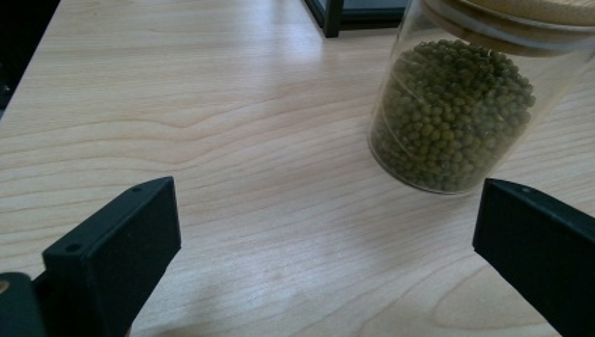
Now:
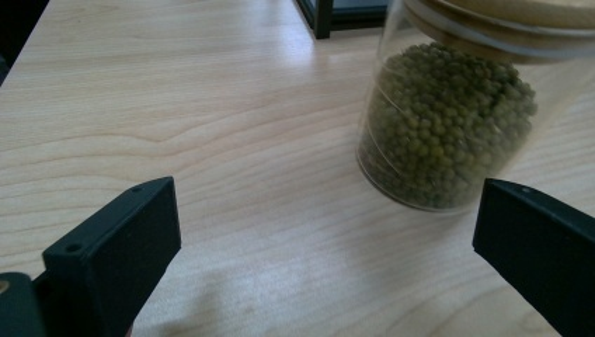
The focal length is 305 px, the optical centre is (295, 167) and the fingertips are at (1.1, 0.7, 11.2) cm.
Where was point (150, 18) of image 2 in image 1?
[165, 13]
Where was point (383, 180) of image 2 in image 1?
[396, 164]
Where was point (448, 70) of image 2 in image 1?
[456, 65]
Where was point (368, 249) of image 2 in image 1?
[383, 225]
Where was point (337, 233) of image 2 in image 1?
[353, 212]
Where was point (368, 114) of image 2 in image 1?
[383, 103]
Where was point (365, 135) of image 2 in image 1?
[379, 124]
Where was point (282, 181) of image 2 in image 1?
[301, 165]
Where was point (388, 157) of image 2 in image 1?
[401, 142]
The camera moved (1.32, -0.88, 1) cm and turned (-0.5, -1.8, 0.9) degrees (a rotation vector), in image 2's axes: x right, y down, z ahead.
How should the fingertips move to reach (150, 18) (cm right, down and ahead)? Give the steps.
In image 1: (165, 13)
Lens distortion: small
With the camera's turn undone = (165, 13) rotated by (0.5, 1.8, -0.9) degrees = (173, 14)
Parallax in x = 173 − 150 = 23 px
Pixels from centre = 173 − 295 = -122 px
Depth = (focal length × move right − pixels from centre × move ahead) / parallax = (305 × 1.32 − (-122) × 1) / 23 = (402.6 − (-122)) / 23 = 524.6 / 23 = 22.8 cm
Right of the camera ≈ -11.0 cm
Down from the camera ≈ -11.3 cm
From the fingertips = (right, down, depth) − fingertips = (-11.0, -11.3, 22.8) − (1.1, 0.7, 11.2) = (-12.1, -12.0, 11.6) cm
Between the fingers? no
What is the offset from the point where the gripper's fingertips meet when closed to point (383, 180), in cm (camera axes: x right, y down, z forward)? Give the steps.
In image 1: (396, 164)
Lens distortion: small
With the camera's turn undone = (396, 164) rotated by (0.5, 1.8, -0.9) degrees = (407, 160)
Parallax in x = 407 − 383 = 24 px
Pixels from centre = 407 − 295 = 112 px
Depth = (focal length × move right − pixels from centre × move ahead) / parallax = (305 × 1.32 − 112 × 1) / 24 = (402.6 − 112) / 24 = 290.6 / 24 = 12.1 cm
Right of the camera = (x − centre x) × depth / focal length = (383 − 295) × 12.1 / 305 = 3.5 cm
Down from the camera = (y − centre y) × depth / focal length = (180 − 167) × 12.1 / 305 = 0.5 cm
From the fingertips = (right, down, depth) − fingertips = (3.5, 0.5, 12.1) − (1.1, 0.7, 11.2) = (2.4, -0.2, 0.9) cm
Between the fingers? maybe
